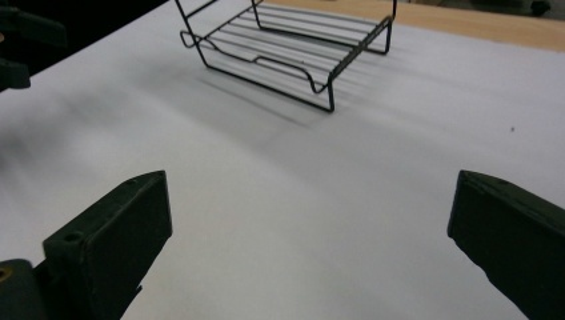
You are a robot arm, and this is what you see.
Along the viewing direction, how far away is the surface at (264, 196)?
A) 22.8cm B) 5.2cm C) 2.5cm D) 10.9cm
A
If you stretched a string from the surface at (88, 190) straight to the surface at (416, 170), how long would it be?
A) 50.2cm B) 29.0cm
B
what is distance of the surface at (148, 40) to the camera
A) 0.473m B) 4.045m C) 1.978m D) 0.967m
A
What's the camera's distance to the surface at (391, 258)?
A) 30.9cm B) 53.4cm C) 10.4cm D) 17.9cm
D
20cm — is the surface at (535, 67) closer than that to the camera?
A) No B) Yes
A
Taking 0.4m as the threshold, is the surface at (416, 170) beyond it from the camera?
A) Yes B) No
B
